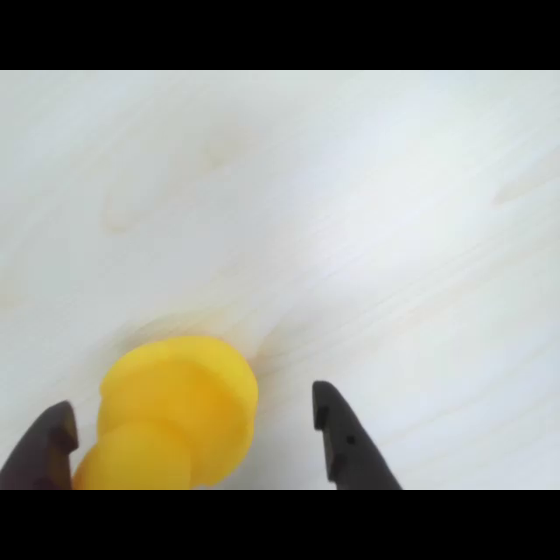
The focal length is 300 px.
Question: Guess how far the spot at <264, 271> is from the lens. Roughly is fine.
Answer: 5 inches

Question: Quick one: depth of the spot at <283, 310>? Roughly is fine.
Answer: 5 inches

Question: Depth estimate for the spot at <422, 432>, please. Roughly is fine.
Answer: 5 inches

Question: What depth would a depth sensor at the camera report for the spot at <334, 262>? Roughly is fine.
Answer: 5 inches

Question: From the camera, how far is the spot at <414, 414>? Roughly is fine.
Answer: 5 inches

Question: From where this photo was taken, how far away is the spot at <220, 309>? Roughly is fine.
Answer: 5 inches

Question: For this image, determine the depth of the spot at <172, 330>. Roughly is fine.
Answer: 5 inches

